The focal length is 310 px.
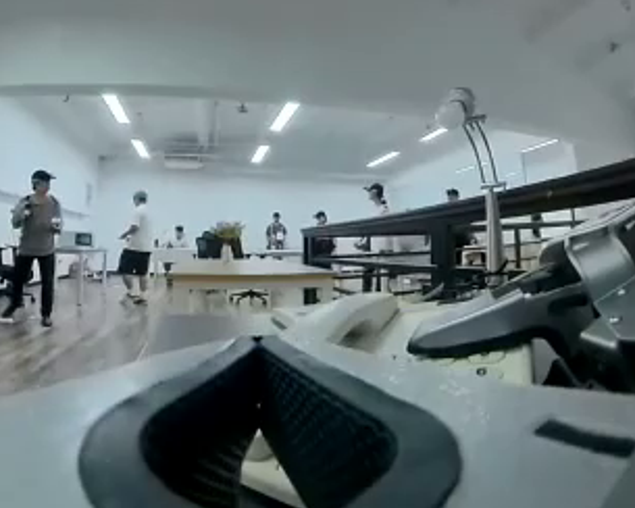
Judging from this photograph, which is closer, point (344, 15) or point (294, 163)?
point (344, 15)

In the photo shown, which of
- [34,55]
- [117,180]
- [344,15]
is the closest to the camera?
[34,55]

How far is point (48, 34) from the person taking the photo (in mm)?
1605

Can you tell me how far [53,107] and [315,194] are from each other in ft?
15.526

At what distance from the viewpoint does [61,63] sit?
1.695 metres

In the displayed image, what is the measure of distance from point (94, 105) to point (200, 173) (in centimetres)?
219.3

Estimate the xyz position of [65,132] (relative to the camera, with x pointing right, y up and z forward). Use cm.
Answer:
(-433.1, 197.0, 403.4)

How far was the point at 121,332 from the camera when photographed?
9.025 feet

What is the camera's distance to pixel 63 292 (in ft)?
13.237

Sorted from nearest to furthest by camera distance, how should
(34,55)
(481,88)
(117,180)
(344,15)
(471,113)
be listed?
(471,113), (34,55), (344,15), (481,88), (117,180)

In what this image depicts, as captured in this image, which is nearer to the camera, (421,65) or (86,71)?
(86,71)

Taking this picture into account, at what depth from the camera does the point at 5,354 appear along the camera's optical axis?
162.7 centimetres

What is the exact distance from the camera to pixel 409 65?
2.833 meters

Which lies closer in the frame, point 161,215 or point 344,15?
point 344,15

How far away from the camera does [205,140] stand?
4861 mm

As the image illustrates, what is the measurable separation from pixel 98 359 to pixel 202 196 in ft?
12.242

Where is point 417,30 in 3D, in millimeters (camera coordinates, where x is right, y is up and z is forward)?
(1183, 2309, 2832)

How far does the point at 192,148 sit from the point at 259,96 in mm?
2989

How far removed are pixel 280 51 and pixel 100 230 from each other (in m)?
4.442

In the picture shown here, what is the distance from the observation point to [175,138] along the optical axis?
477.0 cm

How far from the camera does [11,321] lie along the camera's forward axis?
7.490 ft

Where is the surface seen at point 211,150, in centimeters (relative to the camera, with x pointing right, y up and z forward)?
(-181.5, 176.3, 499.0)

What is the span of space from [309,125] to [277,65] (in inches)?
102.99
